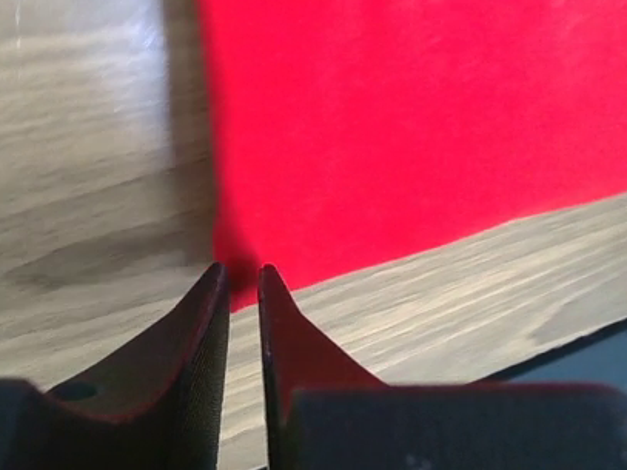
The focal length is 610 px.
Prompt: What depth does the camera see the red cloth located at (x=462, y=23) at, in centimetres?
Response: approximately 16 cm

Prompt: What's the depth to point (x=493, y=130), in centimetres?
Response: approximately 18 cm

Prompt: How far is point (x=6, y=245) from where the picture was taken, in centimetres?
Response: approximately 14 cm

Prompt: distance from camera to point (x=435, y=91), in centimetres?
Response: approximately 17 cm

